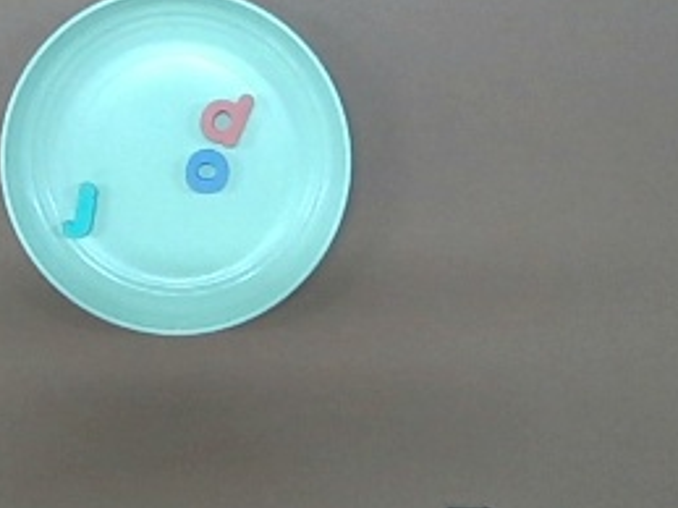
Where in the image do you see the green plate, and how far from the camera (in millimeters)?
(150, 72), 567 millimeters

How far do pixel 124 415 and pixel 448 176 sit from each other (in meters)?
0.240

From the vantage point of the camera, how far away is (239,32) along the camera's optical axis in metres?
0.561

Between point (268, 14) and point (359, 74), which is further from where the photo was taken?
point (359, 74)

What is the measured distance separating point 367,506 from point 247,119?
247mm

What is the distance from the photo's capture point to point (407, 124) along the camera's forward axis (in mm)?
595

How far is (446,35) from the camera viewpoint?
588 mm

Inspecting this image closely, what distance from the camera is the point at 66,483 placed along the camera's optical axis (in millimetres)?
616

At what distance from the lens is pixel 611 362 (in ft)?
2.089

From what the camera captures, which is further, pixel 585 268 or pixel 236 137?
pixel 585 268

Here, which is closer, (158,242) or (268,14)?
(268,14)

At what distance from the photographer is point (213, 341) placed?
1.995 feet

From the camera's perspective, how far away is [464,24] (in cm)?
58.7

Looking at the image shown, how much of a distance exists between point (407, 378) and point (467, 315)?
2.04 inches

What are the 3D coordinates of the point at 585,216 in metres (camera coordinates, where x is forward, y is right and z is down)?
(0.617, 0.142, -0.024)

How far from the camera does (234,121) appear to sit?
57.7 centimetres

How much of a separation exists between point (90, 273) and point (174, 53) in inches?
5.32

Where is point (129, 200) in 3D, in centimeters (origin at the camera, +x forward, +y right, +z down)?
(58.1, -12.2, -3.1)
